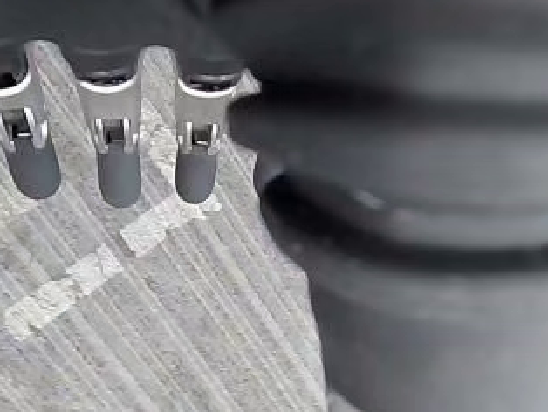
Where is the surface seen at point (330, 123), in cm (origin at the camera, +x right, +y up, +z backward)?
(0.7, 1.0, -6.4)

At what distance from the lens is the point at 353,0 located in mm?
59

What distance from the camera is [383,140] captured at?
0.199ft

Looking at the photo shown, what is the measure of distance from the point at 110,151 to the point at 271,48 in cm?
13.7

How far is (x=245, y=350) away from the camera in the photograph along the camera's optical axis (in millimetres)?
672

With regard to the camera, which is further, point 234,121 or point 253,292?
point 253,292

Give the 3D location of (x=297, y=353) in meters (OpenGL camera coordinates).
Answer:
(0.032, -0.199, -0.706)

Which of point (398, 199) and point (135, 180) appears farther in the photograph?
point (135, 180)

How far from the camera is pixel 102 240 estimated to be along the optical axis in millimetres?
588

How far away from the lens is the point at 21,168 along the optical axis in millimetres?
194

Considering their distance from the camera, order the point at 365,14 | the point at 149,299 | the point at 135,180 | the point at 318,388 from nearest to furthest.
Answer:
the point at 365,14, the point at 135,180, the point at 149,299, the point at 318,388

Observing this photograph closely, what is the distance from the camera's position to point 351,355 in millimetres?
72

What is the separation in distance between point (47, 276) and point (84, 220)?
7.4 centimetres

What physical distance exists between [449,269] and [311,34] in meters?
0.031

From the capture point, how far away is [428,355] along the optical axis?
0.219ft

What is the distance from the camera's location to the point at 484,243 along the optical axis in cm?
6.4

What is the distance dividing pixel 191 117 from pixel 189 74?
0.035 m

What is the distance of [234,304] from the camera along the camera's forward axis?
662 millimetres

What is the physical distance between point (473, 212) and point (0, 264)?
57.8 cm

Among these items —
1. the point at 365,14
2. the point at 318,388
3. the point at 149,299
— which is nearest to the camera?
the point at 365,14

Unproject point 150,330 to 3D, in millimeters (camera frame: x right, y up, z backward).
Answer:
(-148, -150, -616)

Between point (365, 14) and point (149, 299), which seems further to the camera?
point (149, 299)
